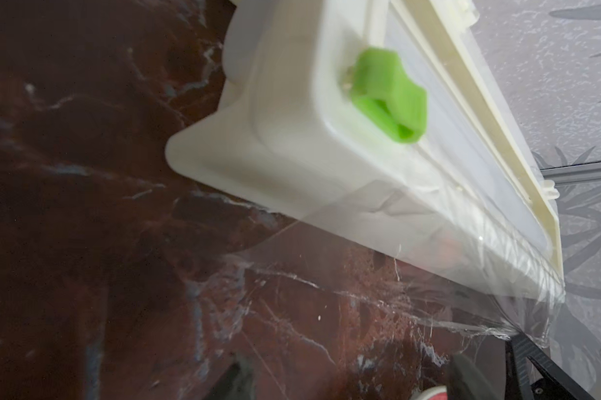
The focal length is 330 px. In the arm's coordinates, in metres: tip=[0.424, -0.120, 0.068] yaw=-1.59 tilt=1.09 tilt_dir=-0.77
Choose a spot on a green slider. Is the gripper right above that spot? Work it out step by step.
Green slider: at (389, 98)
Where the gripper would land: (237, 346)
Offset right in the image ≈ -0.030 m (measured in the arm's xy plane; from this camera angle, the point appears right of the landing spot)
Offset up in the image ≈ 0.057 m
Image right, in the arm's axes = (cos(yaw), sin(yaw)) = (cos(-1.59), sin(-1.59)) = (-0.019, -1.000)
Image up, in the arm's axes = (-sin(yaw), cos(yaw)) = (1.000, -0.019)
Move = offset right × image right + offset up × image up = -0.030 × (-0.019, -1.000) + 0.057 × (1.000, -0.019) = (0.058, 0.029) m
Target = tip + move = (0.424, -0.120) + (0.058, 0.029) = (0.482, -0.091) m
Length of the move = √(0.058² + 0.029²) = 0.065 m
Lined up (within 0.02 m)? 0.065 ≥ 0.02, so no
